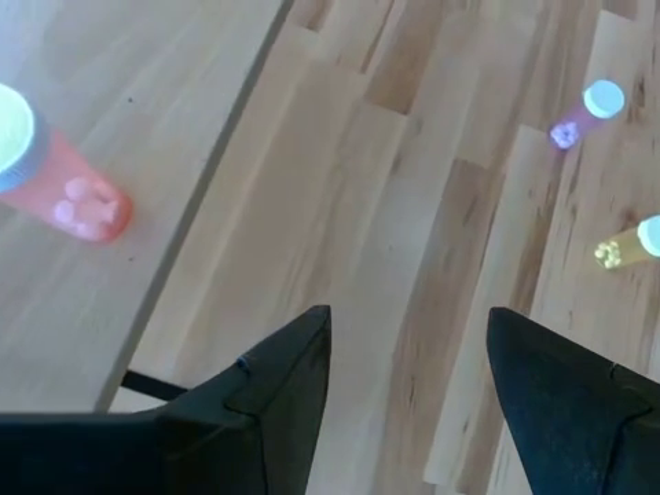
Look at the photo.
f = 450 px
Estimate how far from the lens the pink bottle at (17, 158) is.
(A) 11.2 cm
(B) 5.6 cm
A
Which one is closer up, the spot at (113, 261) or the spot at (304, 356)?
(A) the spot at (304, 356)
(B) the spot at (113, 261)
A
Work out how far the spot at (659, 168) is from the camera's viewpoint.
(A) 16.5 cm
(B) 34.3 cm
B
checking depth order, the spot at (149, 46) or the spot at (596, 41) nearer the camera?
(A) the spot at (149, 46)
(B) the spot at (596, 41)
A
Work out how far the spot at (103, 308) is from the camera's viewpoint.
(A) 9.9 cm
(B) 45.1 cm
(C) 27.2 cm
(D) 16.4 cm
D
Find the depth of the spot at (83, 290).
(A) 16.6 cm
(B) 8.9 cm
A
